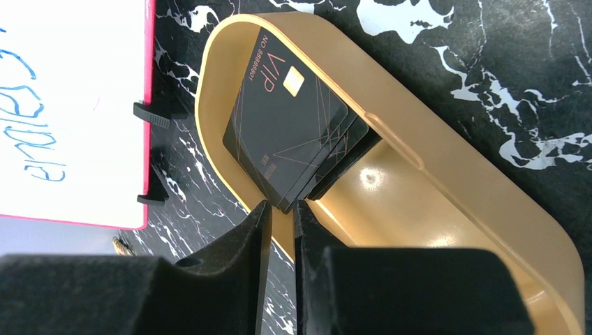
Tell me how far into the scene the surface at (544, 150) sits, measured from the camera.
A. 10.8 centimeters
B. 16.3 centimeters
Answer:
A
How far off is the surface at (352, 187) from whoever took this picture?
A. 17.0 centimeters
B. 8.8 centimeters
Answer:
A
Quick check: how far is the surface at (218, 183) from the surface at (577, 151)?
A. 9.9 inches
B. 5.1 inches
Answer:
A
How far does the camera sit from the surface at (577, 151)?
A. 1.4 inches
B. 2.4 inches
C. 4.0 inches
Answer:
C
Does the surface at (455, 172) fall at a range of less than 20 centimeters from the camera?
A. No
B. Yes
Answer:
B
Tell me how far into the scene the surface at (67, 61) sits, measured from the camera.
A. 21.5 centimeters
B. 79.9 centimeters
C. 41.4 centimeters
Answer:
A
